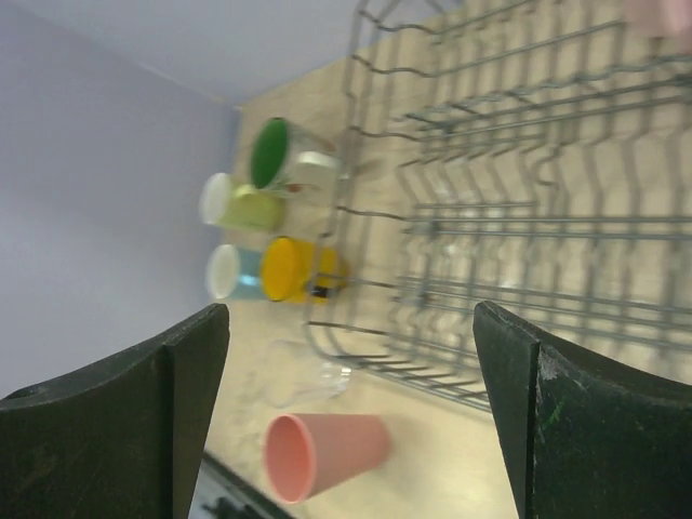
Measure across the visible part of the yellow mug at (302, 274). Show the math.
Real span ≈ 8.0 cm
Opposite edges: (296, 302), (311, 243)
Span in the image = sqrt((311 - 296)^2 + (302 - 243)^2) = 61 px
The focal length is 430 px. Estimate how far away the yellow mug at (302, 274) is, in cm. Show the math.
Depth = focal length * real span / span in the image = 430 * 8.0 / 61 = 56.4 cm
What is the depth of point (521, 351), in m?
0.11
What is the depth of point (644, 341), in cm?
33.7
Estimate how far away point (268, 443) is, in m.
0.47
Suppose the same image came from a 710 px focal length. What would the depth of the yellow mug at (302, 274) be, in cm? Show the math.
Depth = focal length * real span / span in the image = 710 * 8.0 / 61 = 93.1 cm
